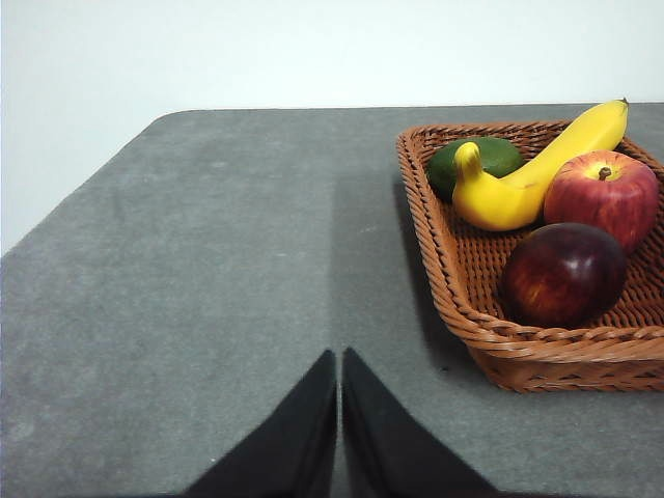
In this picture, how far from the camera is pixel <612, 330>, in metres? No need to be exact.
0.21 m
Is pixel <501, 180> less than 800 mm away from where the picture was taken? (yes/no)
Yes
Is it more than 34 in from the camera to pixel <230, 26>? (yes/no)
No
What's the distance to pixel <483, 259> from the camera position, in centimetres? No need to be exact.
35 cm
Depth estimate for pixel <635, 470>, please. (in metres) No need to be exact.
0.22 m
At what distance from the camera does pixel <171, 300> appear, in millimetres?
331 mm
